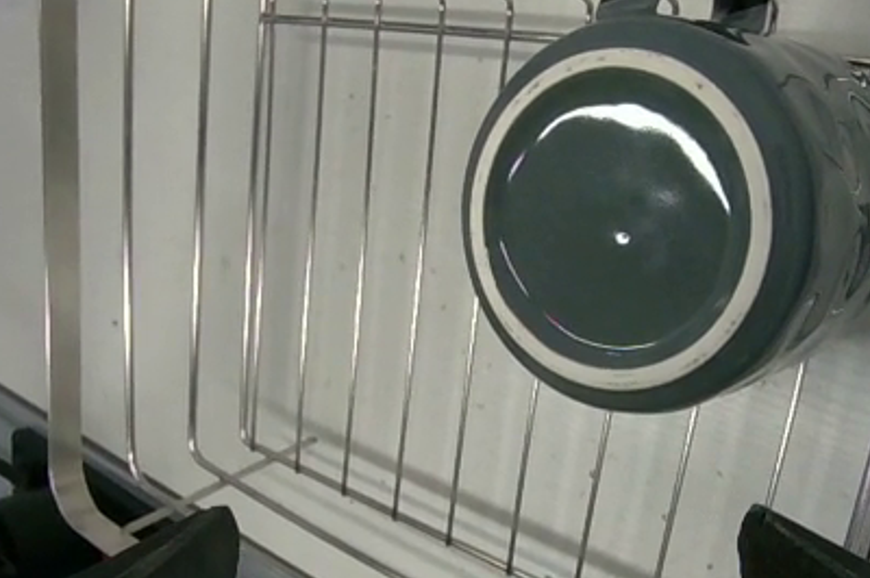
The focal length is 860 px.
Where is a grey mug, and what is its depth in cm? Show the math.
Pixel: (686, 192)
Opposite edges: (571, 33), (789, 361)
Apparent size = √((789 - 571)² + (361 - 33)²) = 394 px
True size ≈ 8.0 cm
Distance from the camera = focal length × true size / apparent size = 860 × 8.0 / 394 = 17.5 cm
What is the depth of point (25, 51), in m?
0.523
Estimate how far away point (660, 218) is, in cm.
16.7
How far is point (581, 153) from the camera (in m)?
0.175
